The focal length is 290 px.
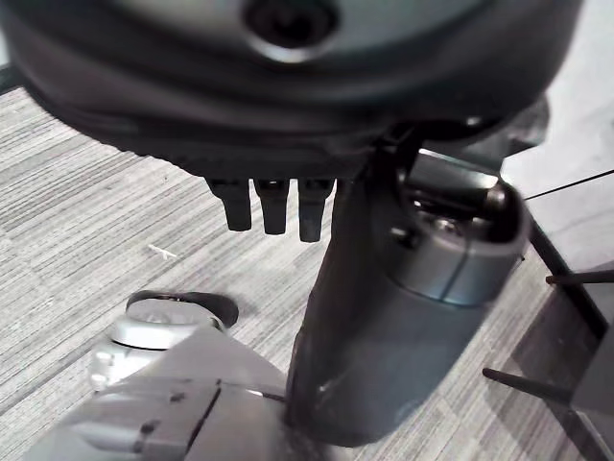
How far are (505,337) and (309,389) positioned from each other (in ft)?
2.997

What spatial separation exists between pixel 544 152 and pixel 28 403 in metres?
1.217

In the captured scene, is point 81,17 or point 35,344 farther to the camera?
point 35,344

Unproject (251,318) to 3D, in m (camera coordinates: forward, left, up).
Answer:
(0.592, 0.113, -0.158)

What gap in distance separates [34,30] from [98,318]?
0.566 meters

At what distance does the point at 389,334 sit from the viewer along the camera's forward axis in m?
0.067

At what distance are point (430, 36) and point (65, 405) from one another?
644 millimetres

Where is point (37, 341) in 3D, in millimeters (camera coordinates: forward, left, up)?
(457, 430, -159)

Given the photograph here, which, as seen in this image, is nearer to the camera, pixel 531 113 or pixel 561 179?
pixel 531 113

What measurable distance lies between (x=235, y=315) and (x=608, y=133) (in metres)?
0.911

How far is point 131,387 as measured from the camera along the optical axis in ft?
0.440

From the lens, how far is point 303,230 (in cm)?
15.5

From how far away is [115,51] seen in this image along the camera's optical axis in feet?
0.140

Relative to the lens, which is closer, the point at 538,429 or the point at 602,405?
the point at 602,405

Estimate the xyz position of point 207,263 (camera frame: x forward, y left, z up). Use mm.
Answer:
(579, 199, -44)

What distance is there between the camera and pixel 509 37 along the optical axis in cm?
3.9

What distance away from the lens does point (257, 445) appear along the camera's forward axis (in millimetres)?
110

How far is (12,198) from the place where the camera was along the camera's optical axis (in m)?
0.480

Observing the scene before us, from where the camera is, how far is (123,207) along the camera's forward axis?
53.2 cm

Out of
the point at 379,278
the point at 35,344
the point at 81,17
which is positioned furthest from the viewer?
the point at 35,344

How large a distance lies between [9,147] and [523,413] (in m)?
1.306

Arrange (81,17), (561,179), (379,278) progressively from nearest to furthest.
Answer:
(81,17), (379,278), (561,179)

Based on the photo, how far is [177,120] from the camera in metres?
0.051
